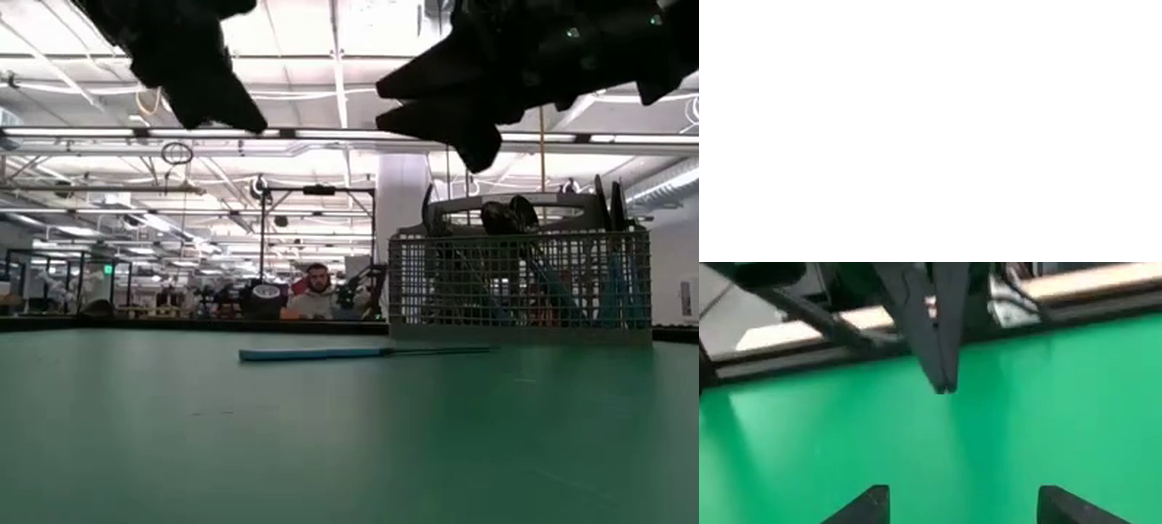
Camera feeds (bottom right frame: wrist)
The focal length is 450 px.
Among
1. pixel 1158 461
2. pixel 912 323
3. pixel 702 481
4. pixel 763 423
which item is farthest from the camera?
pixel 763 423

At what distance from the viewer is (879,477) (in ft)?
1.26

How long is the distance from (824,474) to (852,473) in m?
0.03

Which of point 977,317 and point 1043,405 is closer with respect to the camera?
point 1043,405

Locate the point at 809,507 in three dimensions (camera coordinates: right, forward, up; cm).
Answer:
(-10.1, 36.5, -9.5)

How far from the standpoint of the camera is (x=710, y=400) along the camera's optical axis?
0.55 meters

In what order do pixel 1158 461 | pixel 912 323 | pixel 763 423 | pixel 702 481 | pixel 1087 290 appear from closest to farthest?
pixel 912 323, pixel 1158 461, pixel 702 481, pixel 763 423, pixel 1087 290

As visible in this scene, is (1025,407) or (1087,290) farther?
(1087,290)

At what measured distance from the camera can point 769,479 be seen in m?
0.40

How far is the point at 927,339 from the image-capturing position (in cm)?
17.9

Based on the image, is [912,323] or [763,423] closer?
[912,323]

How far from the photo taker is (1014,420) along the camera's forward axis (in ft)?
1.38

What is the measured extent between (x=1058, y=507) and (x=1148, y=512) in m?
0.26

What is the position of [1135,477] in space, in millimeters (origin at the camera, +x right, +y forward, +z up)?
(155, 336, -64)

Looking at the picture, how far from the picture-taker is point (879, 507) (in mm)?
87

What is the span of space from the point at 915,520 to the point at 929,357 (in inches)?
7.57

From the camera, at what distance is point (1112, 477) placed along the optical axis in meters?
0.34

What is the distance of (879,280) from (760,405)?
387 mm

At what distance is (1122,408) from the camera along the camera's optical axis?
1.339 feet

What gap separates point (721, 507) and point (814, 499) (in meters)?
0.09

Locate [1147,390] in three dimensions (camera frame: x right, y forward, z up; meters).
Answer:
(0.205, 0.424, 0.001)

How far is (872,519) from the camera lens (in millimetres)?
81

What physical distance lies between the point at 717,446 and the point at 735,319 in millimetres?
2885
